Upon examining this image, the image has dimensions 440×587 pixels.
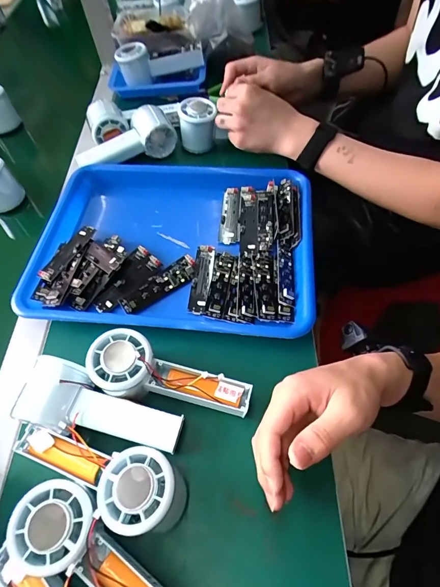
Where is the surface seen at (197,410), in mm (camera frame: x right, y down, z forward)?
(-22, 113, 342)

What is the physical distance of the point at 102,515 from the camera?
25.3cm

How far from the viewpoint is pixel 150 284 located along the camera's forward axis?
40.8 centimetres

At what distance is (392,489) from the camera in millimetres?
421

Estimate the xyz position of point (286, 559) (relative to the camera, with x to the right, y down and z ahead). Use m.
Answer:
(0.054, 0.218, 0.289)

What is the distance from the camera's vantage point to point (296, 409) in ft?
0.91

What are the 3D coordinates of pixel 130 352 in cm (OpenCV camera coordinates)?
(-8.0, 5.3, 31.6)

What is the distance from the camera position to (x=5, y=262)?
1059mm

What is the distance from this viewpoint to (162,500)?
25.6 cm

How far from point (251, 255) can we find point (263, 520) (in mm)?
273

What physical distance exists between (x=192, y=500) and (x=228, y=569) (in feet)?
0.19

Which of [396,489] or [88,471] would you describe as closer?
[88,471]

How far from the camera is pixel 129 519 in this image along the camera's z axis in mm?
252

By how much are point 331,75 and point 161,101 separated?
29.2 cm

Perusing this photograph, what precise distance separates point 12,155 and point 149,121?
308 mm

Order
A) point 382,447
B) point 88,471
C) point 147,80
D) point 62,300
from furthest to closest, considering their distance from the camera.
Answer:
point 147,80 → point 382,447 → point 62,300 → point 88,471

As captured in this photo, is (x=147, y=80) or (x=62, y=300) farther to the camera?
(x=147, y=80)

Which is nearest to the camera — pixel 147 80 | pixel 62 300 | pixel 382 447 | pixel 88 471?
pixel 88 471

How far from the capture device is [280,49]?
92.2 cm

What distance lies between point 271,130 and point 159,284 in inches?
10.01

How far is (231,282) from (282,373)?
0.12m

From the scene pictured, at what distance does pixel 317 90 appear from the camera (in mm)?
587
